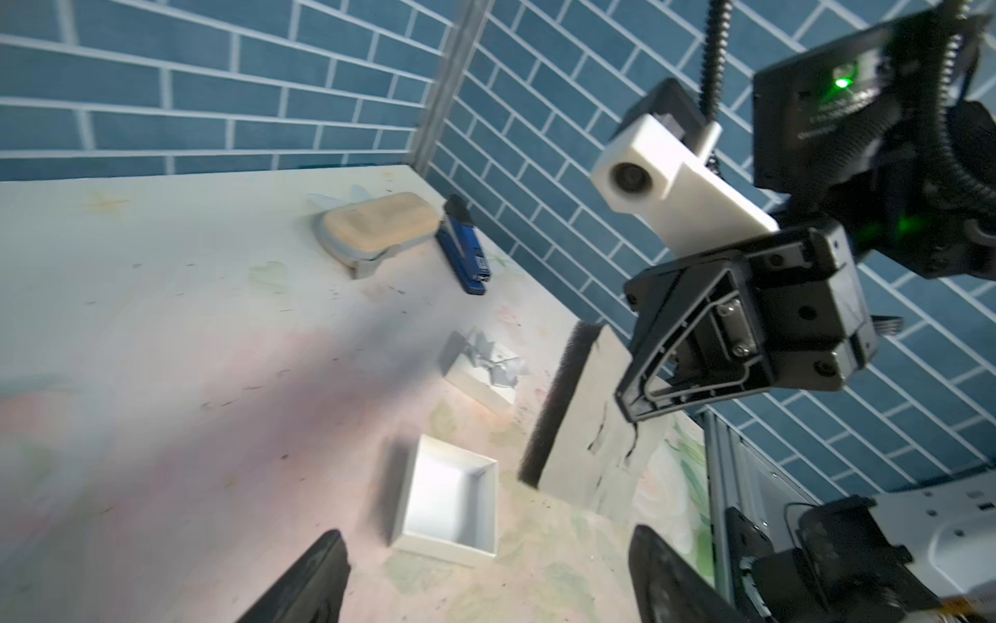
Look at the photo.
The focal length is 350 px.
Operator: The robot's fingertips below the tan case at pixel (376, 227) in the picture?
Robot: yes
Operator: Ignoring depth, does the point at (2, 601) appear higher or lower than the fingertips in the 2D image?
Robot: lower
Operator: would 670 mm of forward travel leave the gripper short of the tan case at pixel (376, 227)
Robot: no
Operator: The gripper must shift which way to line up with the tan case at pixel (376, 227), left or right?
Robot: left
